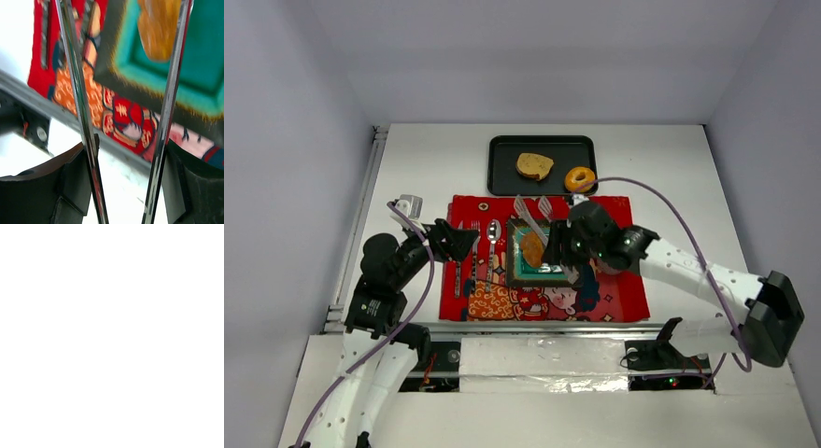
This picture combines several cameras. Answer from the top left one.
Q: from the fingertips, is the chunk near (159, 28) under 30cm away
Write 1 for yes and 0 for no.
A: 1
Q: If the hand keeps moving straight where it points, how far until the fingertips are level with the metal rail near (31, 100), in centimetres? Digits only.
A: 19.8
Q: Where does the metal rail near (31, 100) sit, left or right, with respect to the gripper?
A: left
